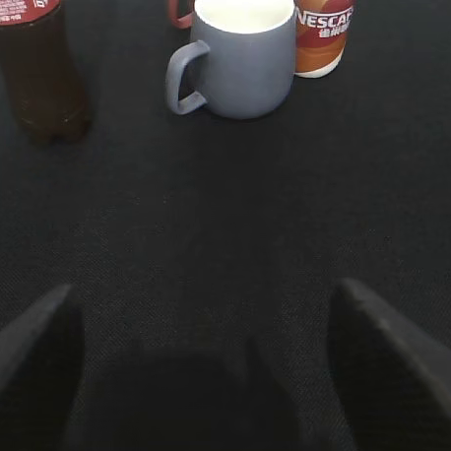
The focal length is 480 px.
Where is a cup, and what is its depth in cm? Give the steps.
Location: (240, 53)
Opposite edges: (170, 59), (294, 59)
Size in the image = 294 − 170 = 124 px
Real size ≈ 9.9 cm
Depth = focal length × real size ÷ size in the image = 480 × 9.9 ÷ 124 = 38.3 cm
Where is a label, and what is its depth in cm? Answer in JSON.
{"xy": [323, 20], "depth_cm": 38.9}
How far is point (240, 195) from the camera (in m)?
0.35
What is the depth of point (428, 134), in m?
0.38
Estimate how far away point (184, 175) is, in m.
0.36
